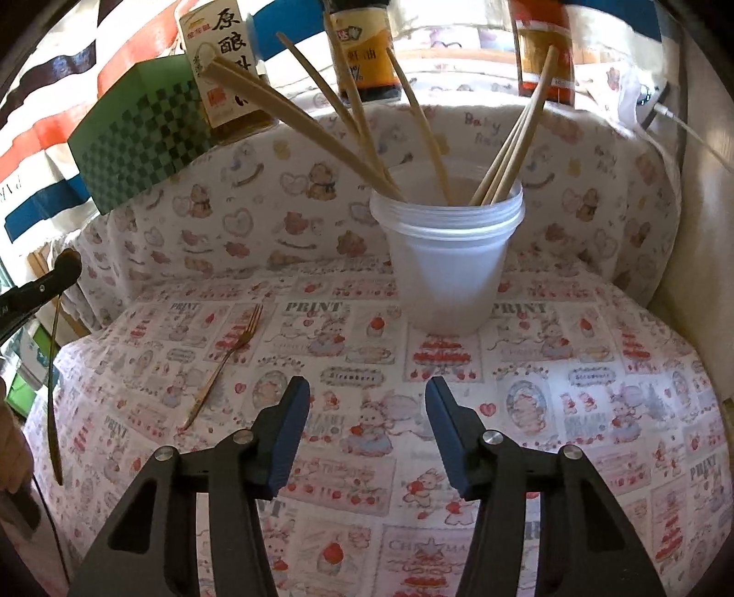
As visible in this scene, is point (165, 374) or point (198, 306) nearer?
point (165, 374)

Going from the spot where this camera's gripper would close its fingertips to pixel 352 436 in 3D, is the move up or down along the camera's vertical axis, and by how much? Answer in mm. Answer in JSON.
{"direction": "down", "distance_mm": 40}

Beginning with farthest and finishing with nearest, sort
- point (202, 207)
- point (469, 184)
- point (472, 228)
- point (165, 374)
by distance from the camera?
point (202, 207) > point (165, 374) > point (469, 184) > point (472, 228)

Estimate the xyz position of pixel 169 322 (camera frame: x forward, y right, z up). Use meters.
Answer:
(0.271, -0.231, -0.015)

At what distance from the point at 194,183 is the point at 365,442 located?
0.28 m

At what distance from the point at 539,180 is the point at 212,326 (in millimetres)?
339

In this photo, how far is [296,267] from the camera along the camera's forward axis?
0.29 m

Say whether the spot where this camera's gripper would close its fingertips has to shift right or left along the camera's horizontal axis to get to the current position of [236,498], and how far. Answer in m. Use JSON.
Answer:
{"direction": "left", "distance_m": 0.032}

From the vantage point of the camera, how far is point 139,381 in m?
0.21

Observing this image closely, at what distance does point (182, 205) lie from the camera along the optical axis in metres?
0.24

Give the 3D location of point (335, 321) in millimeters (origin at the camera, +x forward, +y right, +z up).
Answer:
(230, -26, -9)

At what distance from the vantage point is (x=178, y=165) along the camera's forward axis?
200 millimetres

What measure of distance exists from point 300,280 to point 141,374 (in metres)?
0.20

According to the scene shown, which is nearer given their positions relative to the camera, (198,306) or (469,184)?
(469,184)

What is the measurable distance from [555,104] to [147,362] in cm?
48.0

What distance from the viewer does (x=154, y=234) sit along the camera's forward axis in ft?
0.88

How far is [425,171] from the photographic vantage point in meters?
0.19

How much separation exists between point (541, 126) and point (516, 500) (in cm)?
25.3

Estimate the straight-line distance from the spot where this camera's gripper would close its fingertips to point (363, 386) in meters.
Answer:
0.06

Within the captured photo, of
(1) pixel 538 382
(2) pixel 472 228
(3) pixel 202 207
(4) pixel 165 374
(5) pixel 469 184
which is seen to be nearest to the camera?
(2) pixel 472 228

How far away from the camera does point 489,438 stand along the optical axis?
0.226 feet

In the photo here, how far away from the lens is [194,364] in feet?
0.72

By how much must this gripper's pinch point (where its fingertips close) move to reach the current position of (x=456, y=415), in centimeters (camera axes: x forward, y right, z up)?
(-4.8, 2.7, 0.3)

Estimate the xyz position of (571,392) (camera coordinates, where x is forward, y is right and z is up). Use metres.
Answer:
(0.146, 0.136, -0.056)

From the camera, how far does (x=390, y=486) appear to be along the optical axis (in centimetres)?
13.2

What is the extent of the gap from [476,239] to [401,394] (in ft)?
0.34

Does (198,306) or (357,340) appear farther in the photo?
(198,306)
